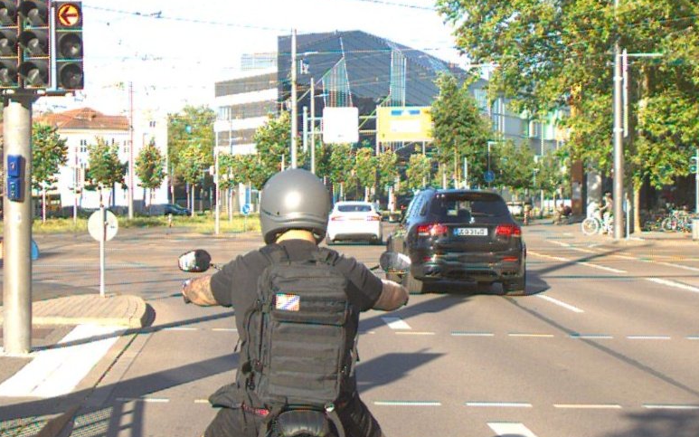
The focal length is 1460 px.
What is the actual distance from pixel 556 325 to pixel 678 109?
46.4 meters

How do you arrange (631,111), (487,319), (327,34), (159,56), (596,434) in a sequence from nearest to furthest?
(596,434)
(487,319)
(327,34)
(159,56)
(631,111)

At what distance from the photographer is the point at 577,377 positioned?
1285cm

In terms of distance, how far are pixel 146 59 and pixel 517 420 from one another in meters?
34.6

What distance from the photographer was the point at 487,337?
1666cm

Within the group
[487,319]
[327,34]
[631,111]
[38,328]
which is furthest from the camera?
[631,111]

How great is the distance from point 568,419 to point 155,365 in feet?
14.2

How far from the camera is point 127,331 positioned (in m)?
16.2

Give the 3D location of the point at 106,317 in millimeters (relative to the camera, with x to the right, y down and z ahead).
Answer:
(-2848, 1105, 17000)

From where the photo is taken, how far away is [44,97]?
45.7 ft

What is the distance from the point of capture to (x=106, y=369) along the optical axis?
12750 millimetres

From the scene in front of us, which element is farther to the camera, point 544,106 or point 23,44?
point 544,106

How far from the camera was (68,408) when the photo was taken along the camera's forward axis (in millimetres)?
10261

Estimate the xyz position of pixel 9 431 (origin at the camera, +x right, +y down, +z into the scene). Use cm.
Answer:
(-203, 121, 865)

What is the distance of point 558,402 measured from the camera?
11.3 meters

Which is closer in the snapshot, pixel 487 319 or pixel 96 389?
pixel 96 389

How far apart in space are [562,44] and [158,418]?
5733 centimetres

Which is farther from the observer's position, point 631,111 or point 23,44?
point 631,111

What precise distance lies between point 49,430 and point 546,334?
30.5 ft

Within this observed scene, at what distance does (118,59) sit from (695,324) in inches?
1103

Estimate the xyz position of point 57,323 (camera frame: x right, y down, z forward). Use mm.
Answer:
(-3409, 1164, 16937)

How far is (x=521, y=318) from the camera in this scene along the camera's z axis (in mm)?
19012

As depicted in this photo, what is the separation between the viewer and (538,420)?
33.9 feet
